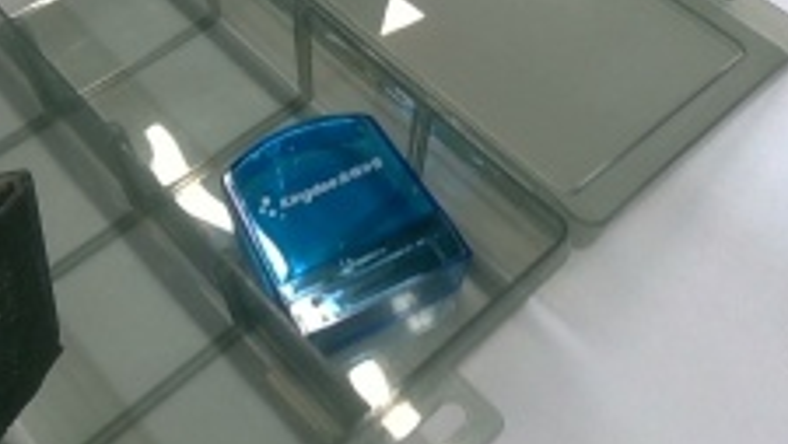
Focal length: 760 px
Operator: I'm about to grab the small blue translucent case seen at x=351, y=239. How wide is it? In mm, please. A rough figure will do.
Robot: 49
